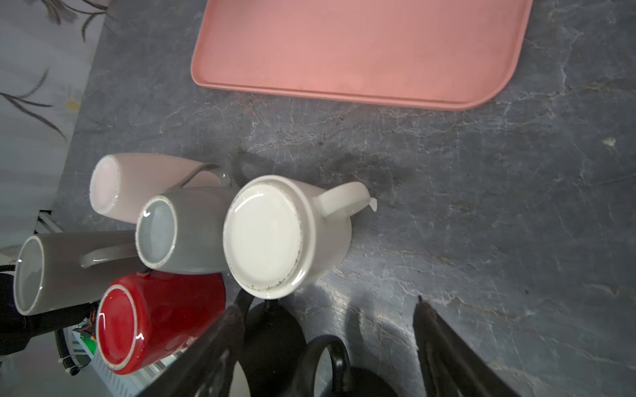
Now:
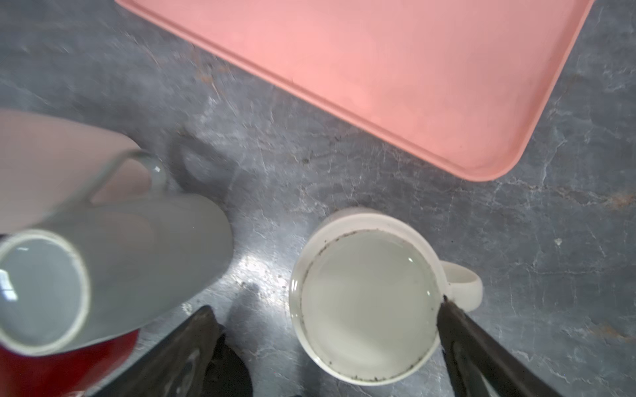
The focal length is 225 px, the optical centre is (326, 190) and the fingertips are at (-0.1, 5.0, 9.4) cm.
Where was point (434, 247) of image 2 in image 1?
[448, 186]
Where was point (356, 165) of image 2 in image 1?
[360, 134]
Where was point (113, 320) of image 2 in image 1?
[197, 256]
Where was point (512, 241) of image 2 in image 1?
[542, 157]
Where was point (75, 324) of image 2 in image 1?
[171, 250]
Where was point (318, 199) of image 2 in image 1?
[335, 170]
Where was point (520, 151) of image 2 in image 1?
[514, 61]
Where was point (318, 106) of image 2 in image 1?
[322, 97]
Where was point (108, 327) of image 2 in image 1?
[191, 259]
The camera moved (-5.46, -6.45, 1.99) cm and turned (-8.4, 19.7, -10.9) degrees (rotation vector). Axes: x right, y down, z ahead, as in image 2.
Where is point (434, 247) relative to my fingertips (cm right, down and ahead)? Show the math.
In image 1: (448, 186)
Lens distortion: small
Corrected for the turn = (448, 186) rotated by (8.4, -19.7, 10.9) degrees = (363, 169)
Parallax in y = 169 - 247 = -78 px
Pixels from centre = 169 - 190 = -21 px
Depth = (focal length · move down - pixels from centre · move ahead) / parallax = (225 · (-6.45) - (-21) · 1.99) / (-78) = (-1451.25 - (-41.79)) / (-78) = -1409.46 / (-78) = 18.1 cm
Right of the camera ≈ 8.6 cm
Down from the camera ≈ 4.3 cm
From the fingertips = (right, down, depth) - fingertips = (8.6, 4.3, 18.1) - (-0.1, 5.0, 9.4) = (8.7, -0.7, 8.7) cm
If I closed now, would that point be between the fingertips? no
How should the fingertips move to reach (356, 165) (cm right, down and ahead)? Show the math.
In image 1: (360, 134)
Lens distortion: small
Corrected for the turn = (360, 134) rotated by (8.4, -19.7, 10.9) degrees = (296, 98)
Parallax in y = 98 - 165 = -67 px
Pixels from centre = 98 - 190 = -92 px
Depth = (focal length · move down - pixels from centre · move ahead) / parallax = (225 · (-6.45) - (-92) · 1.99) / (-67) = (-1451.25 - (-183.08)) / (-67) = -1268.17 / (-67) = 18.9 cm
Right of the camera = (x - centre x) · depth / focal length = (356 - 326) · 18.9 / 225 = 2.5 cm
Down from the camera = (y - centre y) · depth / focal length = (165 - 190) · 18.9 / 225 = -2.1 cm
From the fingertips = (right, down, depth) - fingertips = (2.5, -2.1, 18.9) - (-0.1, 5.0, 9.4) = (2.6, -7.1, 9.5) cm
If I closed now, would that point be between the fingertips? no
